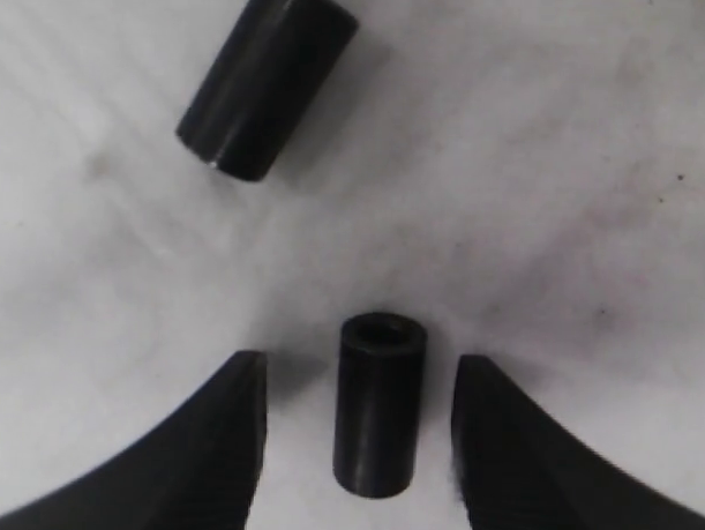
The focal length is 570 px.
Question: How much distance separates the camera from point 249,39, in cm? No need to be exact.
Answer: It's 8 cm away.

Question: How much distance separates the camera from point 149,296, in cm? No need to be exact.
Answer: It's 12 cm away.

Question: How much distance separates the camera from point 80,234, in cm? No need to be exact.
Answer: It's 11 cm away.

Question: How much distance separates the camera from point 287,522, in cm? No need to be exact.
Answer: It's 14 cm away.

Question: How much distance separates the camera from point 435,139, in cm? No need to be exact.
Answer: It's 10 cm away.

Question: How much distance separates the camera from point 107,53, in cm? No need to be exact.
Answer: It's 10 cm away.

